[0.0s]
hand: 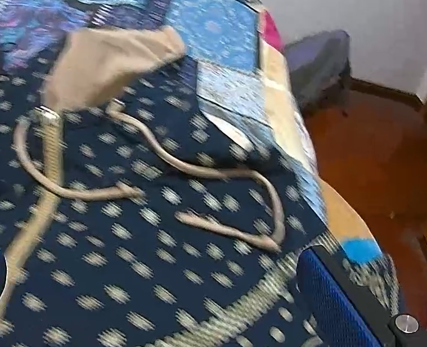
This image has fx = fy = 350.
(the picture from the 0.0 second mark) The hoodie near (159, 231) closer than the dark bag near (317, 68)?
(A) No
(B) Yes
B
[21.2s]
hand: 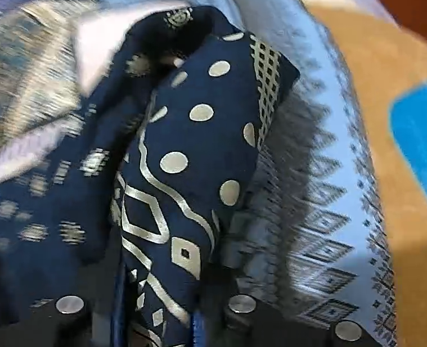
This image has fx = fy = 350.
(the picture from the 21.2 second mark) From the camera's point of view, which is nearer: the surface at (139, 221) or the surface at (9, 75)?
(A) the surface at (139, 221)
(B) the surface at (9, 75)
A
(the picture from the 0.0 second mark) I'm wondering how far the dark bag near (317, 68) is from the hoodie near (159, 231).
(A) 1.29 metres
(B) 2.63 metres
A
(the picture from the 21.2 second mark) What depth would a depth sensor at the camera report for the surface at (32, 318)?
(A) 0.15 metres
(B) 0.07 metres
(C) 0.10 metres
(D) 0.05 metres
B
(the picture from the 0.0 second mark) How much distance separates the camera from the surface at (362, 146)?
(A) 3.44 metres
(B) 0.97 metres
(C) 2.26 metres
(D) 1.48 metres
D
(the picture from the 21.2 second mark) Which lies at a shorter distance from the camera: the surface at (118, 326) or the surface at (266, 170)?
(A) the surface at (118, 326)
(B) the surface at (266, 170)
A
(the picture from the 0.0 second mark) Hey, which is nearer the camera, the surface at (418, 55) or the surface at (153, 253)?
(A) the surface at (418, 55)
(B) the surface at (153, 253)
B
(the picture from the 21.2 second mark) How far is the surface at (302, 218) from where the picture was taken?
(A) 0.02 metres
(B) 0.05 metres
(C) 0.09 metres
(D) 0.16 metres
D
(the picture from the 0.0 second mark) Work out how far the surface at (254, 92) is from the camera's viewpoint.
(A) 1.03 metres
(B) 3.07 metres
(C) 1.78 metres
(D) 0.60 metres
D
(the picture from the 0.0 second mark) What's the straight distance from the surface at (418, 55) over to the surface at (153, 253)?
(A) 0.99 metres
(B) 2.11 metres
B
